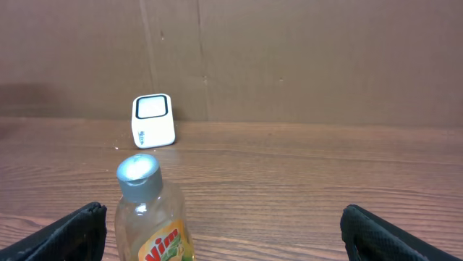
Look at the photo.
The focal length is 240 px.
Quick one, camera's view: which side of the white barcode scanner is closer to the gripper, right or left? right
With the gripper at the image centre, which of its sides is more likely to bump the white barcode scanner, left or right? left
If they were matching objects, which would take up fewer pixels in this wrist-camera shot, the white barcode scanner or the bottle at pixel x=153, y=238? the white barcode scanner
